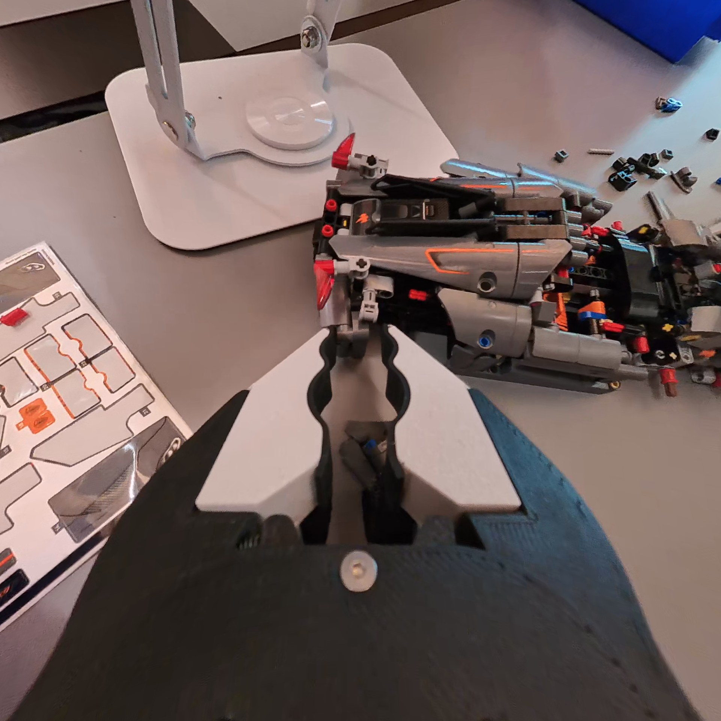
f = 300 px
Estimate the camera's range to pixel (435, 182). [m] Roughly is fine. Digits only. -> 0.15
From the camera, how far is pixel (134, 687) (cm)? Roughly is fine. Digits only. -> 4
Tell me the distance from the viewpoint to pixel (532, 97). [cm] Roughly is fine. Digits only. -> 28
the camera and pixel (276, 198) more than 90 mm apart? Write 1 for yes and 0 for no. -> 1
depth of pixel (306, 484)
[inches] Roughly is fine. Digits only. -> 3
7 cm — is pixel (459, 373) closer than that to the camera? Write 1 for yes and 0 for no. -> 0
